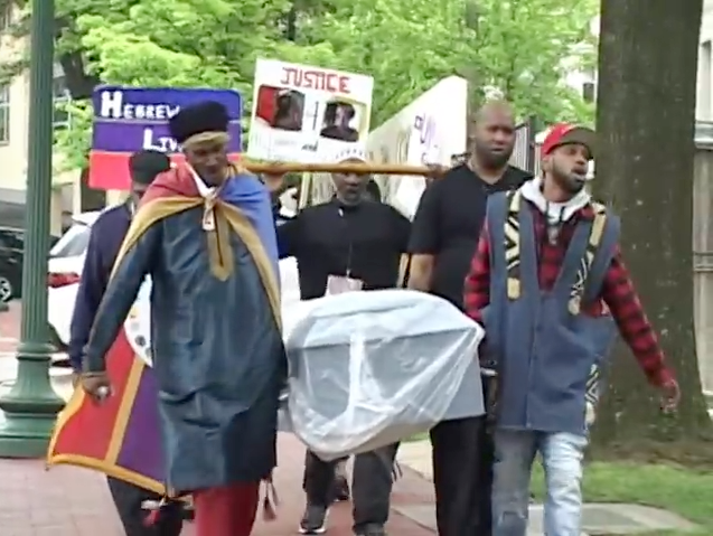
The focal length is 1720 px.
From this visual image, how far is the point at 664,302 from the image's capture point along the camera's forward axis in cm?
1109

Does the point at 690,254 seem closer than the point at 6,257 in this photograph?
Yes

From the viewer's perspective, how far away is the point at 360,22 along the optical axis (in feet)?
91.1

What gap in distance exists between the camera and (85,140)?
32531mm

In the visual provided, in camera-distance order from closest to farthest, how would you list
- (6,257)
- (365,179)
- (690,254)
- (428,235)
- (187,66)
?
(428,235), (365,179), (690,254), (187,66), (6,257)

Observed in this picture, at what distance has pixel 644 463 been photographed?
35.3 ft

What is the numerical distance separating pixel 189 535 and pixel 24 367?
3879mm

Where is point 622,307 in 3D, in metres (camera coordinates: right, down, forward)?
(0.99, 0.15, 6.39)

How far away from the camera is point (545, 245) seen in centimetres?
623

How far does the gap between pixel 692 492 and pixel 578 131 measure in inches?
152

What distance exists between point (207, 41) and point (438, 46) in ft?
12.2

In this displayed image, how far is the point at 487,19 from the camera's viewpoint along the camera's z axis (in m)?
28.7

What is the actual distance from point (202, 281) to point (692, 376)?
6006mm

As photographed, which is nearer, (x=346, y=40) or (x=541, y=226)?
(x=541, y=226)

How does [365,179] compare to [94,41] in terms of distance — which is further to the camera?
[94,41]

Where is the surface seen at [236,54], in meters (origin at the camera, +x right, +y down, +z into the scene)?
(-1.95, -3.47, 27.88)

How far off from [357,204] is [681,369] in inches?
134

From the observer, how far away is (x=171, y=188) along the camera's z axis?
6.02 metres

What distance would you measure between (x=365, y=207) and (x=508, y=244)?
8.19 feet

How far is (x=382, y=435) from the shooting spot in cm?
607

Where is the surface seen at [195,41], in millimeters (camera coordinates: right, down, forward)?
(-2607, -3657, 27750)

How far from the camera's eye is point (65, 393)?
1612cm

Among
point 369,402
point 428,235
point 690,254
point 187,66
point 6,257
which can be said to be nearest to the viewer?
point 369,402
